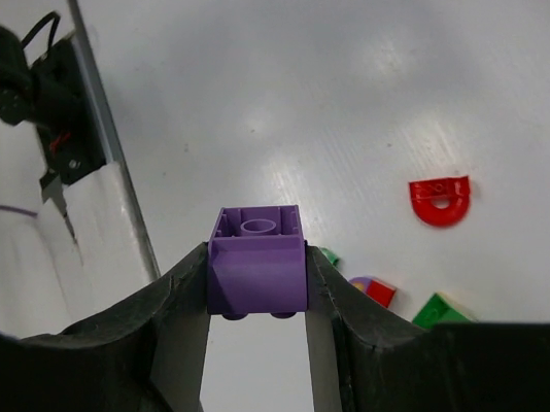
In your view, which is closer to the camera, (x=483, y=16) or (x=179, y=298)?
(x=179, y=298)

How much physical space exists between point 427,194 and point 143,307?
30.0 cm

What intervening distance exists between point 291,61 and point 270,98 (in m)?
0.044

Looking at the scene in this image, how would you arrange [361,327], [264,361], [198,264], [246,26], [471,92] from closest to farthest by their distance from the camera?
[361,327] → [198,264] → [471,92] → [264,361] → [246,26]

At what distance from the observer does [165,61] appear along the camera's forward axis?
19.18 inches

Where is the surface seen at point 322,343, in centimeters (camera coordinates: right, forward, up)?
(1.0, 8.3, -2.8)

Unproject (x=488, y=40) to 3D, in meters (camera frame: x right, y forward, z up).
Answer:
(0.187, 0.350, 0.145)

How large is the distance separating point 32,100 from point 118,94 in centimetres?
9.9

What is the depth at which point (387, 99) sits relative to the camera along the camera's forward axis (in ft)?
1.242

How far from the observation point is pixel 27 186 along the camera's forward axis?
0.567 m

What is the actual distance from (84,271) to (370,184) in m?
0.360

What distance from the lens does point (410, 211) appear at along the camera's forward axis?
1.180 feet

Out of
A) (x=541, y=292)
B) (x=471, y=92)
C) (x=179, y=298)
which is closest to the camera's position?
(x=179, y=298)

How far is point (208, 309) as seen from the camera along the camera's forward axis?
0.128 meters

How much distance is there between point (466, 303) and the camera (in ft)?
1.097

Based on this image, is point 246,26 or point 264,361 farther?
point 246,26

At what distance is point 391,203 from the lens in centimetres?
36.6

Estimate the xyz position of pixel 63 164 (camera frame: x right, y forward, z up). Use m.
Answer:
(-0.274, 0.519, 0.054)

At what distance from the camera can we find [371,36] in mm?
391

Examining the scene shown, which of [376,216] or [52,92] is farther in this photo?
[52,92]

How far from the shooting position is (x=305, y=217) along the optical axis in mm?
396

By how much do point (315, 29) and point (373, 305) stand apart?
1.263ft

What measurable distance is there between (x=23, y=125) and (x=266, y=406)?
0.514 metres
